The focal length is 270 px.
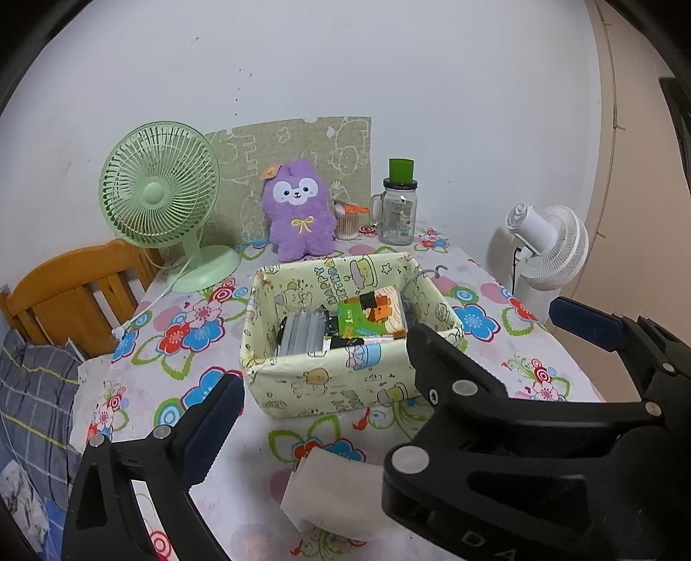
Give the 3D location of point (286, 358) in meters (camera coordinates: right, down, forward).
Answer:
(-0.047, 0.043, 0.195)

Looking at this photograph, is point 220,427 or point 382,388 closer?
point 220,427

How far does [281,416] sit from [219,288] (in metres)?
0.310

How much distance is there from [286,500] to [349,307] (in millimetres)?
207

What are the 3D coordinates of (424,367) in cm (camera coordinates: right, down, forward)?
(2.5, 2.1, 8.1)

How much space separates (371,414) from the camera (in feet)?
0.849

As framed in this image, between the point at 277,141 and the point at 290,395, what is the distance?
524 mm

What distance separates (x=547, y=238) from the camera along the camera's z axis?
59.6 centimetres

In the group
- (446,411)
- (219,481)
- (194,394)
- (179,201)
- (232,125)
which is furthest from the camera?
(232,125)

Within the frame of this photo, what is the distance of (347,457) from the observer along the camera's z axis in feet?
0.727

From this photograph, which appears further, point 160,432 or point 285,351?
point 285,351

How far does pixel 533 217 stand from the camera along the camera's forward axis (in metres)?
0.578

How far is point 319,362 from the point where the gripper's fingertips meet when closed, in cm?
7.1

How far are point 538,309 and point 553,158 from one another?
0.796m

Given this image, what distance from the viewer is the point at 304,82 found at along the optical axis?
1.385 feet

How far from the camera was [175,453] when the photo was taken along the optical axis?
5.8 cm

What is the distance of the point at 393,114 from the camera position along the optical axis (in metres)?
0.509

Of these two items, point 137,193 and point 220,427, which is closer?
point 220,427

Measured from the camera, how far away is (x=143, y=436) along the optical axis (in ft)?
0.700

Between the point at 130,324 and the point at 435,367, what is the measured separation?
516 mm

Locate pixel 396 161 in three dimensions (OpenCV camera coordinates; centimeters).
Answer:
(9.6, -27.9, 47.2)

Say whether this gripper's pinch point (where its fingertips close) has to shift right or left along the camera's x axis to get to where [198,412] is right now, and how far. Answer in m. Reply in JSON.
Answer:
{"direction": "left", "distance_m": 0.053}

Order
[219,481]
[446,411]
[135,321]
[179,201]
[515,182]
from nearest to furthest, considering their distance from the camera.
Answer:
[446,411]
[219,481]
[179,201]
[135,321]
[515,182]

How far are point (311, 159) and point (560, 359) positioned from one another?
61.8cm

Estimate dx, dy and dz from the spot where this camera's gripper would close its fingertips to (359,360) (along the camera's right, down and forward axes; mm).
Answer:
(9, 11, 73)

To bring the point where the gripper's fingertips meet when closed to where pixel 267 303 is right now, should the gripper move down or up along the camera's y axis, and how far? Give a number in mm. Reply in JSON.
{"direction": "up", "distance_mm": 32}

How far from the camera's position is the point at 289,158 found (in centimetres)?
52.3
